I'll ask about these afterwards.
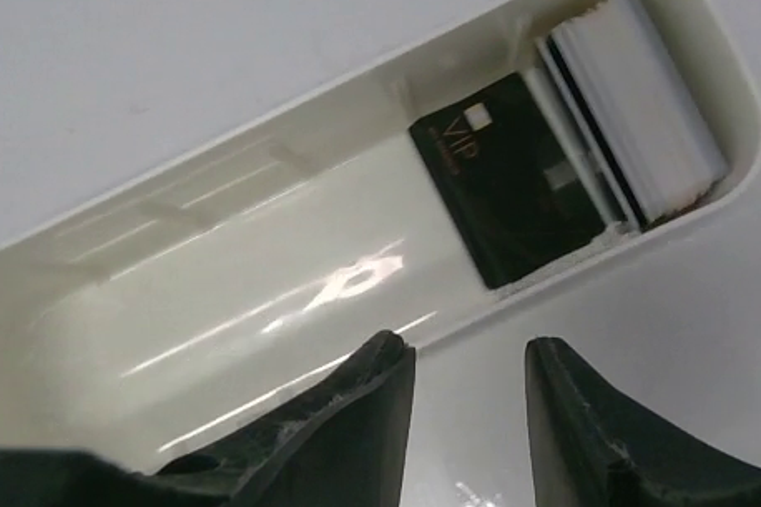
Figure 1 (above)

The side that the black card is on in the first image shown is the right.
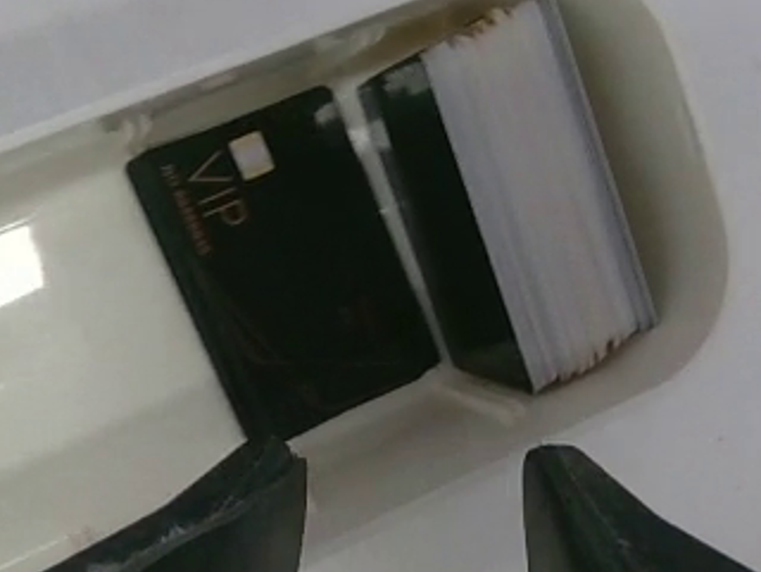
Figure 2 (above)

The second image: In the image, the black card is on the left.
